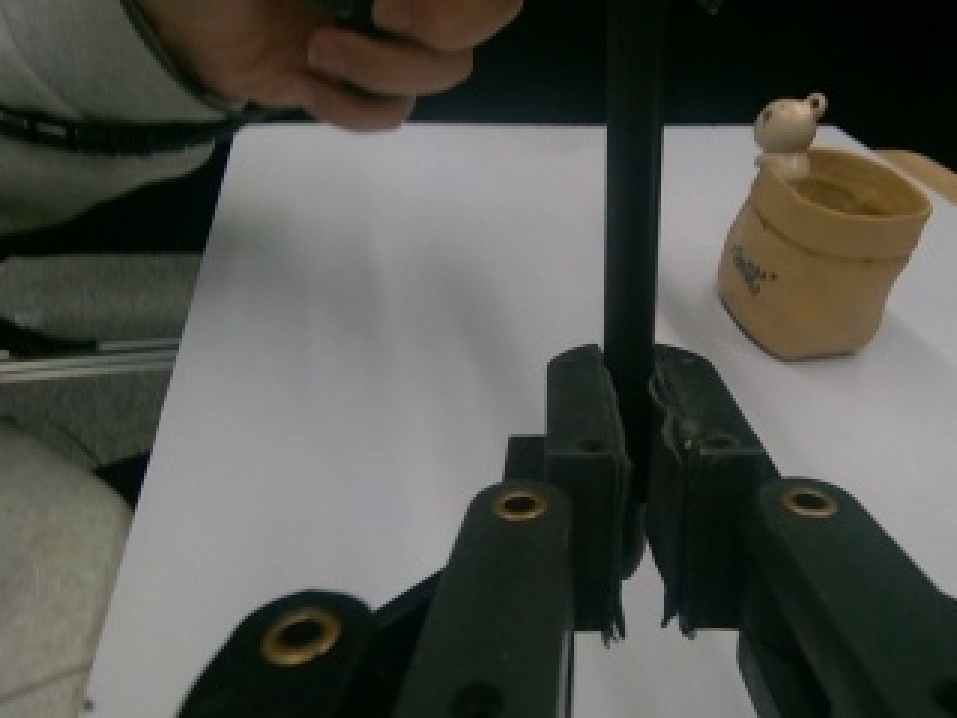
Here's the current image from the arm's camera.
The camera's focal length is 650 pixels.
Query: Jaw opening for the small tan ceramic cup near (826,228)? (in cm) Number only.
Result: 7.4
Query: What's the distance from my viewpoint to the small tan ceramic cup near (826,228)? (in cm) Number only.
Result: 26.3
